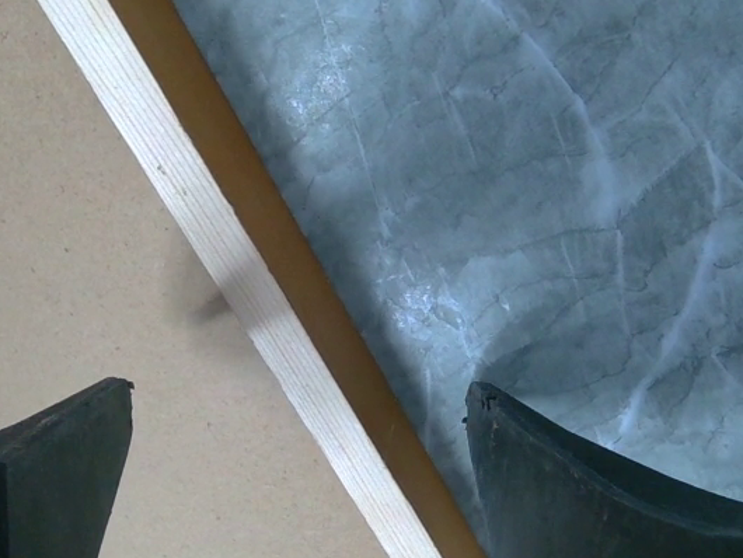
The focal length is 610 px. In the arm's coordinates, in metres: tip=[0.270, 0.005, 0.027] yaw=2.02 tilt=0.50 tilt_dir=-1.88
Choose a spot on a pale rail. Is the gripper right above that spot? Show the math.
Pale rail: at (205, 215)
Where the gripper would land: (303, 383)
Error right in the image ≈ -0.024 m
Error up in the image ≈ 0.042 m
Image right, in the arm's axes = (cos(yaw), sin(yaw)) = (cos(2.02), sin(2.02)) = (-0.434, 0.901)
Image up, in the arm's axes = (-sin(yaw), cos(yaw)) = (-0.901, -0.434)
Move = error right · image right + error up · image up = -0.024 · (-0.434, 0.901) + 0.042 · (-0.901, -0.434) = (-0.027, -0.040) m
New position = tip + move = (0.270, 0.005) + (-0.027, -0.040) = (0.243, -0.035) m
Length of the move = √((-0.027)² + (-0.040)²) = 0.048 m
Lined up (within 0.02 m)? 0.048 ≥ 0.02, so no
